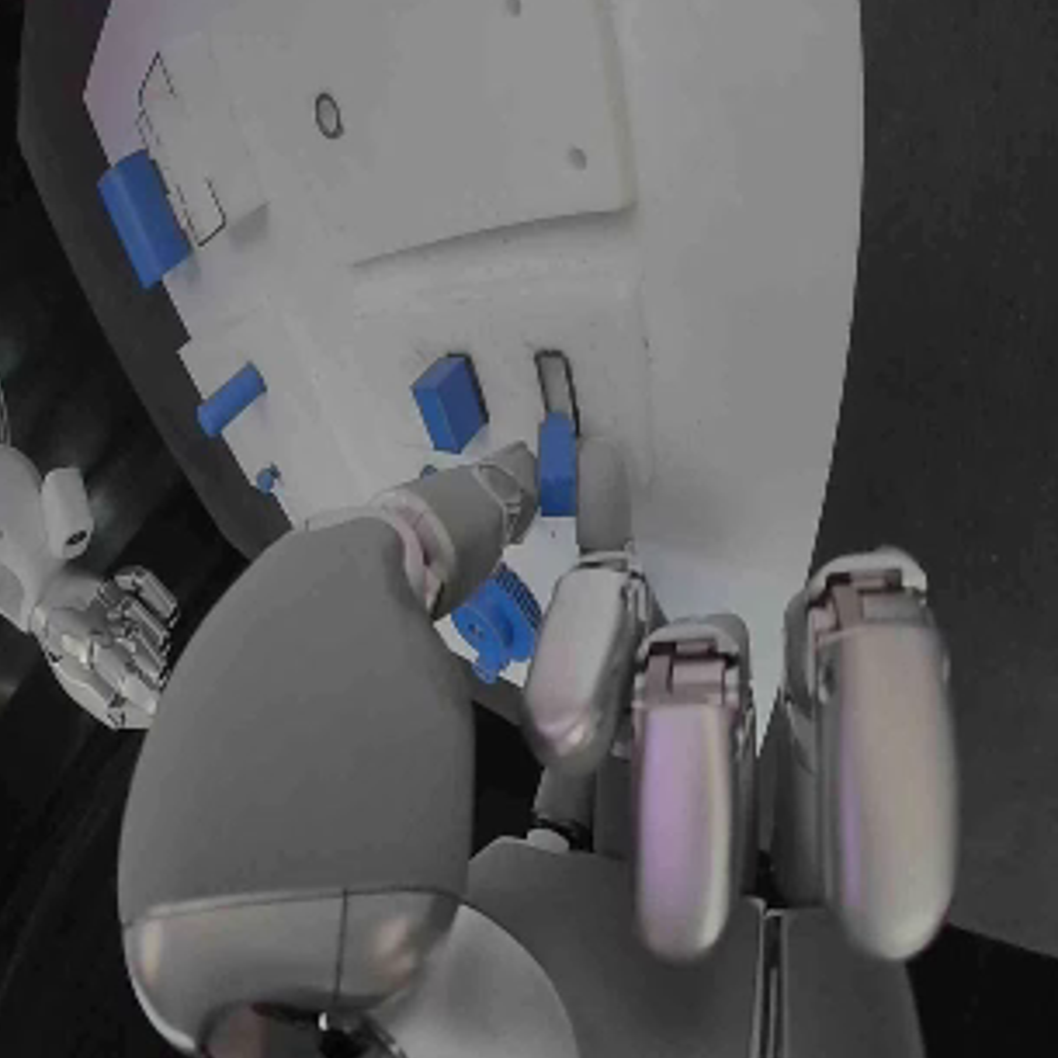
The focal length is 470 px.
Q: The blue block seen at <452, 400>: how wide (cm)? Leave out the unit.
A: 2.0
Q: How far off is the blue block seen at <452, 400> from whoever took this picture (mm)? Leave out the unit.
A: 145
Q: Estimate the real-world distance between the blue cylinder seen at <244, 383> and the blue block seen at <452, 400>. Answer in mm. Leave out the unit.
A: 146
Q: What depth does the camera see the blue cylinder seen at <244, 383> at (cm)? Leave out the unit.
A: 21.6
